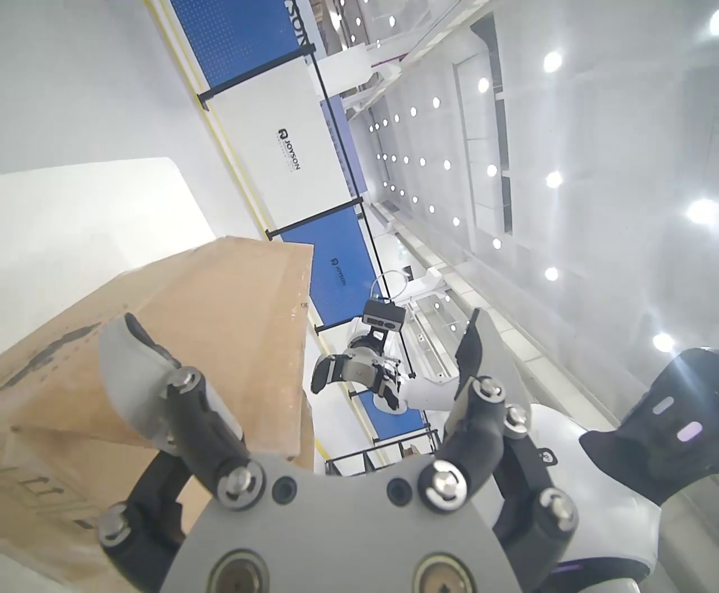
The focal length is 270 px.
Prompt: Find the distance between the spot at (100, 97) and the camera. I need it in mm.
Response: 1204 mm.

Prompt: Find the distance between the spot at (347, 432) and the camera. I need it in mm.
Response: 3593 mm.

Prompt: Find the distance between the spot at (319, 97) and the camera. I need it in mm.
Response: 2504 mm.

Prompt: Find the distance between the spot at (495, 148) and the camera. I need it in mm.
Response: 4493 mm.

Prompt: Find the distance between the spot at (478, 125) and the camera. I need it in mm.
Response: 4606 mm.

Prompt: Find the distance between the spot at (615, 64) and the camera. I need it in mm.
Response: 2556 mm.

